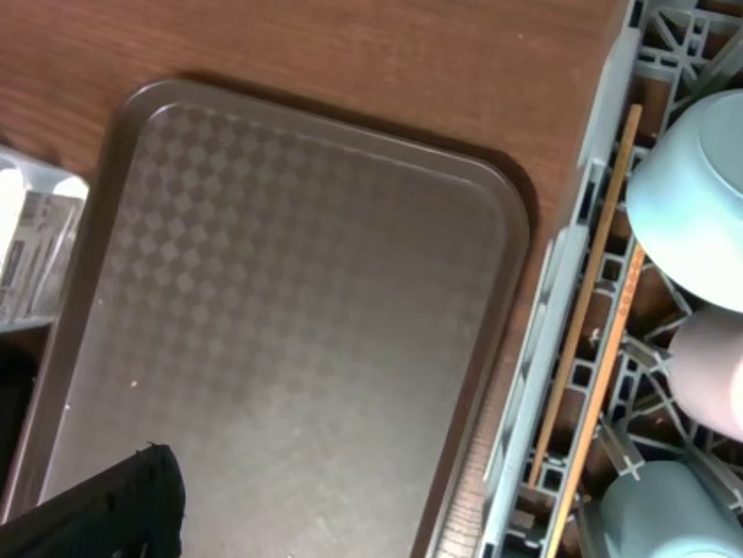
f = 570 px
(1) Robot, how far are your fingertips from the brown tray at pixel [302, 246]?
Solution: 12.5 inches
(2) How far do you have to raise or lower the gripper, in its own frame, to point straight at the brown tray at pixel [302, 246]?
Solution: down: 2.7 inches
